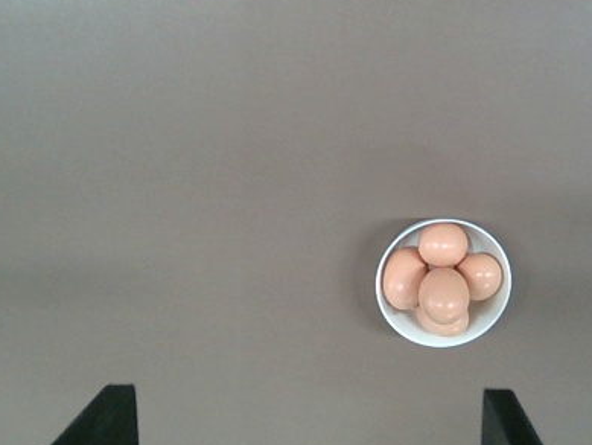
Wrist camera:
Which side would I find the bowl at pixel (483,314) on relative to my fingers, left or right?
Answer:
Right.
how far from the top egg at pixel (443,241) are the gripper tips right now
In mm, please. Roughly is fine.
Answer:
347 millimeters.
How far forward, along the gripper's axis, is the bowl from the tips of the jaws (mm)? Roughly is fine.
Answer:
360 millimeters.
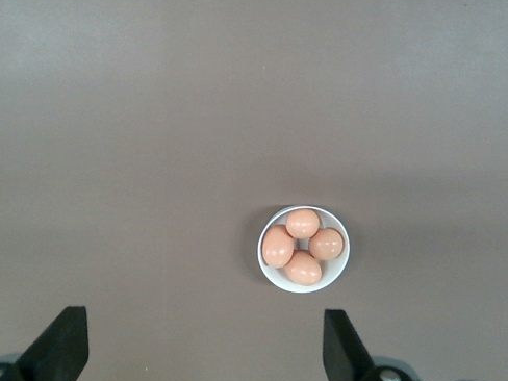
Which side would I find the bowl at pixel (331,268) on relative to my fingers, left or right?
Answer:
Right.
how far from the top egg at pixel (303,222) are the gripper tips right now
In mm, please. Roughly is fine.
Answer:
352 millimeters.
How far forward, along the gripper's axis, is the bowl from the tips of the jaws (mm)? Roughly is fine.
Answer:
364 millimeters.
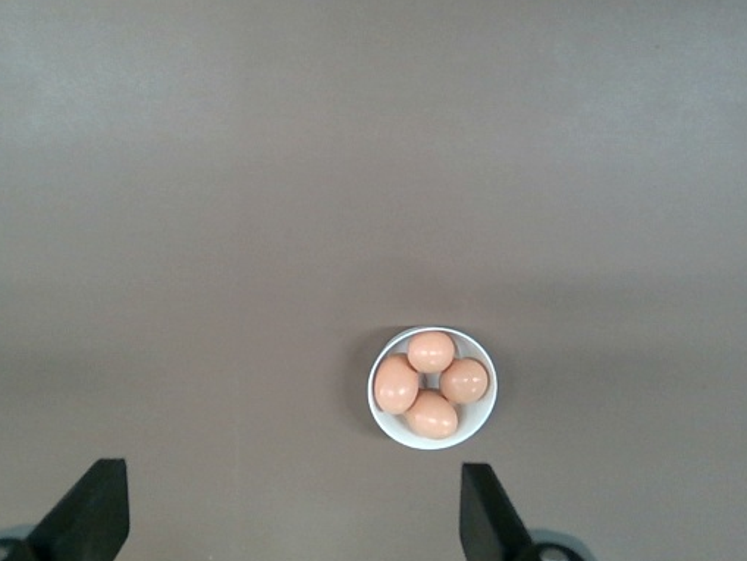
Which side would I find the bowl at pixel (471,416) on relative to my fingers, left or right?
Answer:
Right.
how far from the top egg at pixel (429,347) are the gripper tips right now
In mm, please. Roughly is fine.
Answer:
354 millimeters.
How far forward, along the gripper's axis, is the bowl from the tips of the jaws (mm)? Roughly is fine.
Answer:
364 millimeters.
